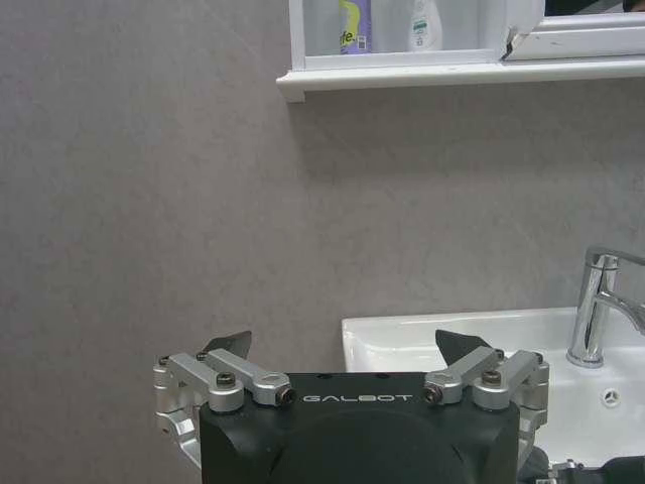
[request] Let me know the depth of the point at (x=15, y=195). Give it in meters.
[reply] Approximately 0.65m
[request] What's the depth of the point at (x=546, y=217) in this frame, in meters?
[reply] Approximately 0.67m
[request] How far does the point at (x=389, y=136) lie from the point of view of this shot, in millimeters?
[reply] Approximately 639mm
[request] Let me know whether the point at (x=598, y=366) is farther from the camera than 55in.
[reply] No
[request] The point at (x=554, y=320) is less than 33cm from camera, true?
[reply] No
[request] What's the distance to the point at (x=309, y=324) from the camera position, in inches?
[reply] Approximately 28in
